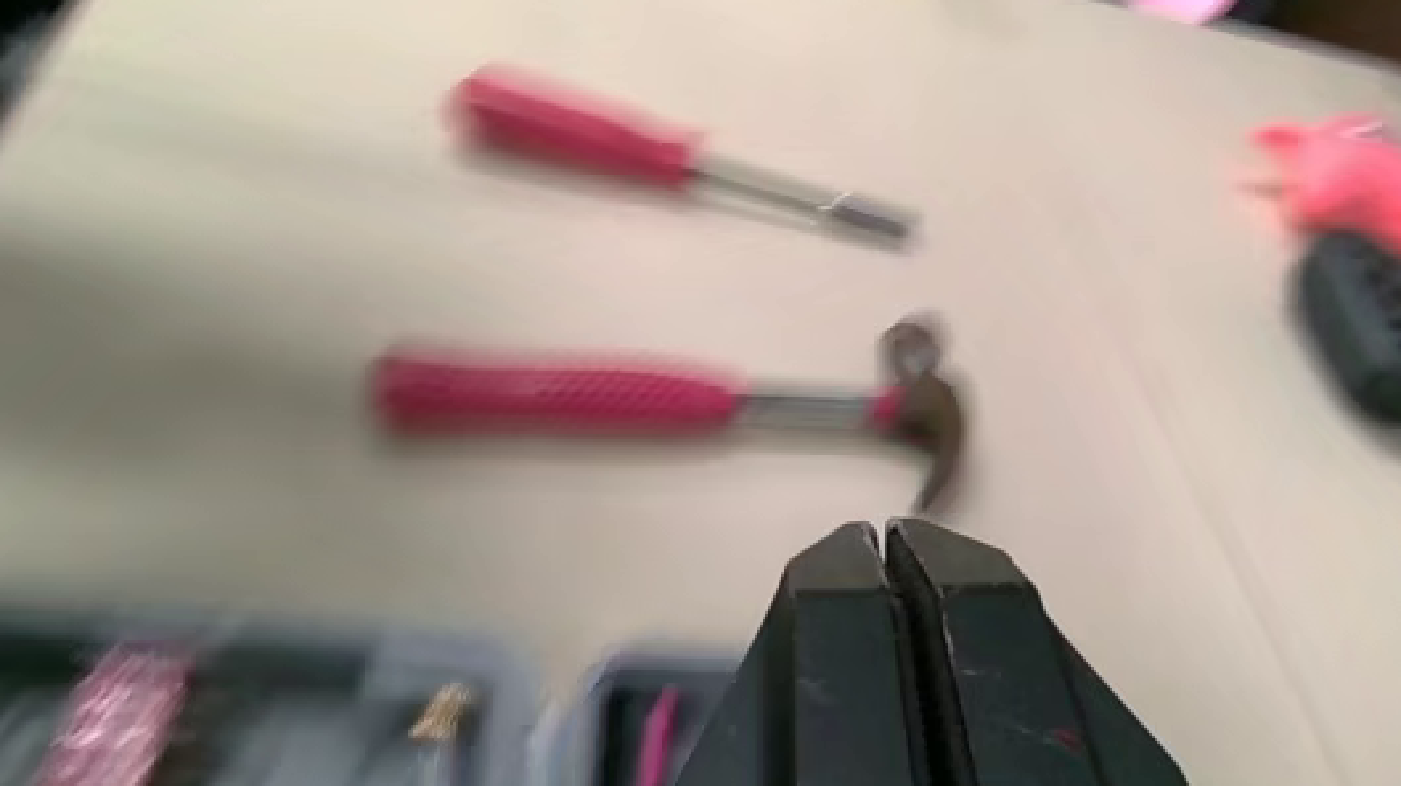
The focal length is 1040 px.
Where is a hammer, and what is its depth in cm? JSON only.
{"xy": [427, 393], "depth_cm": 27.5}
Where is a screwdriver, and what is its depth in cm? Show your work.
Location: (509, 112)
Edge pixels: (455, 93), (897, 243)
Apparent size = √((897 − 455)² + (243 − 93)²) = 467 px
Physical size ≈ 16.6 cm
Depth = focal length × physical size / apparent size = 1040 × 16.6 / 467 = 37.0 cm
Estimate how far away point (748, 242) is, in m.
0.371
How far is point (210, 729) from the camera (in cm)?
20.7
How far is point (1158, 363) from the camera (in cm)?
39.5
